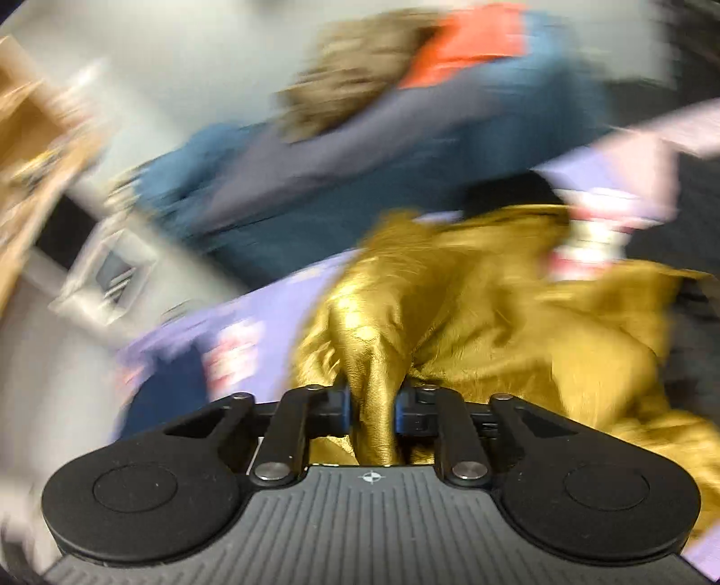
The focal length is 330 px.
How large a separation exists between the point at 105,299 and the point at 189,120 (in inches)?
62.55

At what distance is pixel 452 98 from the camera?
1.865ft

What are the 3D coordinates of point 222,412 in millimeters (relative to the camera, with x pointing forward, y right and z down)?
(80, -39, 31)

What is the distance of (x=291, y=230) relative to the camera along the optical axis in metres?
1.168

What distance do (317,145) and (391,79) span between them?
29.3cm

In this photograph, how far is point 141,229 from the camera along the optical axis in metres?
0.866

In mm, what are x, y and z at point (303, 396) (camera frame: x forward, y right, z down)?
(92, -19, 28)

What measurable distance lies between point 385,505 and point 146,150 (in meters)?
2.536

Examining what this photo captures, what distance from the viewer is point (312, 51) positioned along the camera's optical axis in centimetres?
122.8

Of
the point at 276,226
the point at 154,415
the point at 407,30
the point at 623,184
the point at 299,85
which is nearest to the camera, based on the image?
the point at 623,184

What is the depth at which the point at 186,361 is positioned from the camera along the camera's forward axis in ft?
1.764

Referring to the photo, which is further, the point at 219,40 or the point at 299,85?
the point at 219,40

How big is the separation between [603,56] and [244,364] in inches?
57.59

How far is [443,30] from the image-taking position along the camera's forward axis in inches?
26.32

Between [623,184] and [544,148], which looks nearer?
[623,184]

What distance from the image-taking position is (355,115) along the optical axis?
31.77 inches

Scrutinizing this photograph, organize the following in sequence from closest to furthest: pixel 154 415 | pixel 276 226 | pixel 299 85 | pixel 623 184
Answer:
pixel 623 184 → pixel 154 415 → pixel 299 85 → pixel 276 226

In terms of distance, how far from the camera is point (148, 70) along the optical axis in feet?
4.763

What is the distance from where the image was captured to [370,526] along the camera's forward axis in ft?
0.145

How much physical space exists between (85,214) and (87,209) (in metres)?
0.018

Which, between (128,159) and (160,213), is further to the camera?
(128,159)

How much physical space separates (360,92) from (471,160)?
13.83 inches

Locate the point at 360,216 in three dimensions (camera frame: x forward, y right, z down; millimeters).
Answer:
(974, -37, -227)
